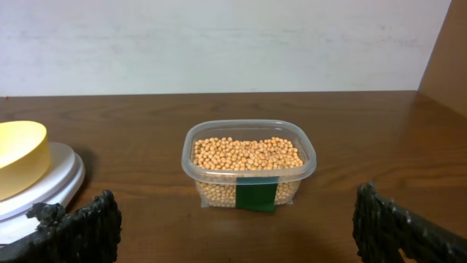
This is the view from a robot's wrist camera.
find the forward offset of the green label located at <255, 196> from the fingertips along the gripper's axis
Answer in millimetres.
approximately 144 mm
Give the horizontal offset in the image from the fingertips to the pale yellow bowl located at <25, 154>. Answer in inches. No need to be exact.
left by 9 in
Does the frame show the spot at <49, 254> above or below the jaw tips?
below
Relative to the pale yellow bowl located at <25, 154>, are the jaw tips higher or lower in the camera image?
lower
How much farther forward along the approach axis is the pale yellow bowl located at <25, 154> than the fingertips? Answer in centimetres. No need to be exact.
approximately 15 cm
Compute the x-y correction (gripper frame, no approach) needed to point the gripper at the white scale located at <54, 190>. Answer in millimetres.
left by 214 mm and down by 112 mm
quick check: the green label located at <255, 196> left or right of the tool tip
right
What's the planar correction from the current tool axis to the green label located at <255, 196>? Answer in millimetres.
right by 27 mm and down by 110 mm
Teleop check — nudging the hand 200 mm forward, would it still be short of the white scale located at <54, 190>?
no
